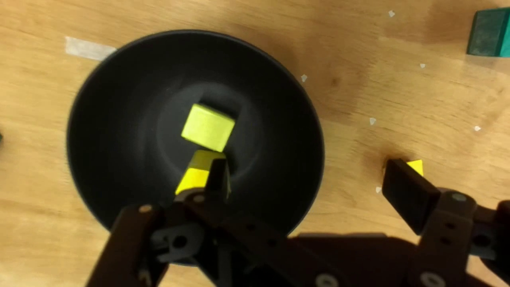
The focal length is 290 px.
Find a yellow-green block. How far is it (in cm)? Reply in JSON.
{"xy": [209, 124], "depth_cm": 21.9}
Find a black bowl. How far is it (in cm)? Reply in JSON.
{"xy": [177, 69], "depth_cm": 22.3}
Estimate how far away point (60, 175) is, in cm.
27.0
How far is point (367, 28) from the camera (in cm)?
23.0
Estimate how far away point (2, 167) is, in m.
0.27
